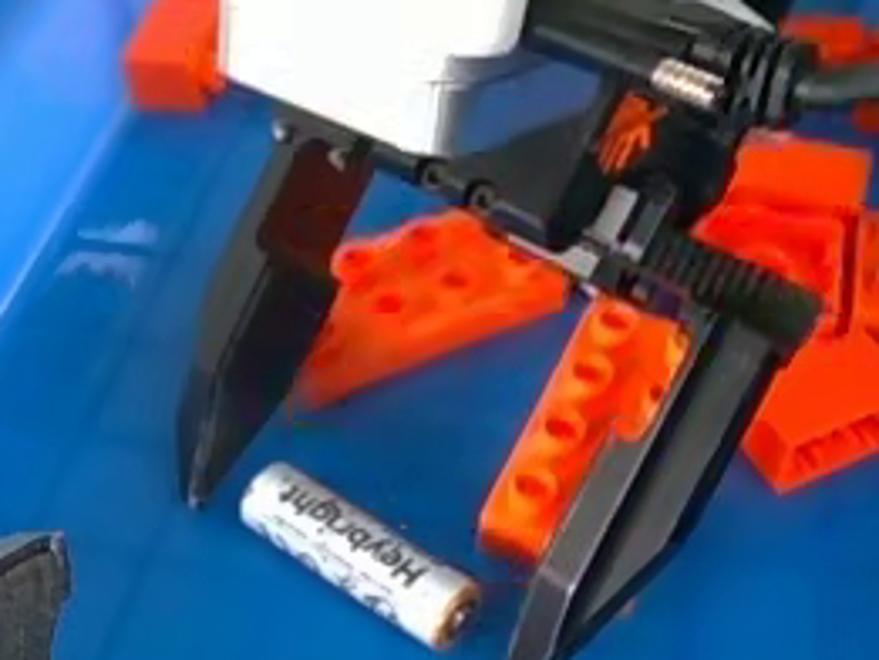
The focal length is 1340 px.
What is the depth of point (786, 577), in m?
0.232
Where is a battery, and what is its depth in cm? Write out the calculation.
Location: (291, 510)
Edges: (249, 483), (467, 624)
Size in the image = √((467 − 249)² + (624 − 483)²) = 260 px
Actual size ≈ 4.7 cm
Depth = focal length × actual size ÷ size in the image = 1340 × 4.7 ÷ 260 = 24.2 cm
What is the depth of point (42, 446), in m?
0.255
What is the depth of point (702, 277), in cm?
19.7
